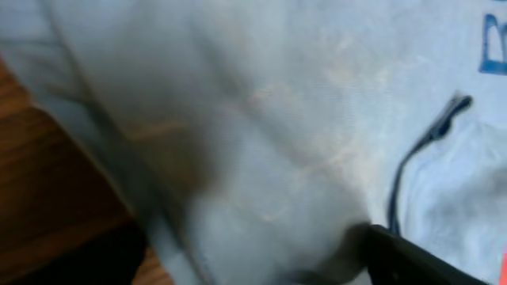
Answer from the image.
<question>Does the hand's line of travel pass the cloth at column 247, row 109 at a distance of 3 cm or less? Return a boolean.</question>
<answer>false</answer>
